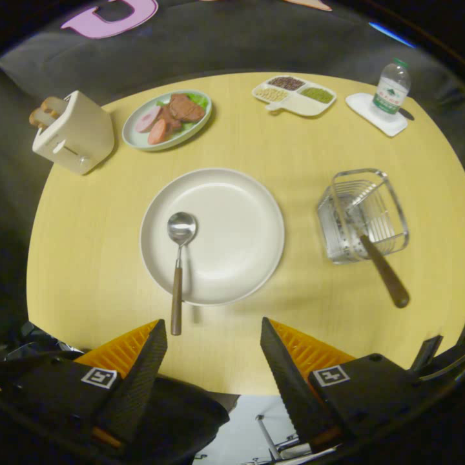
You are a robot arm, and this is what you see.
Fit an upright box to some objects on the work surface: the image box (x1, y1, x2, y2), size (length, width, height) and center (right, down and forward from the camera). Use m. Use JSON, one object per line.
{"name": "white round plate", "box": [140, 168, 284, 306], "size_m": [0.223, 0.205, 0.019], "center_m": [-0.034, 0.000, 0.296]}

